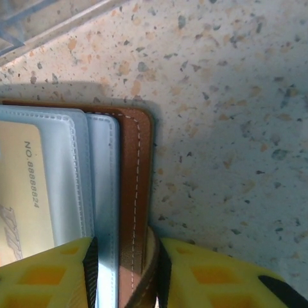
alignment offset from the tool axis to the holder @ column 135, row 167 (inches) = 0.1 to the right, 1.3 up
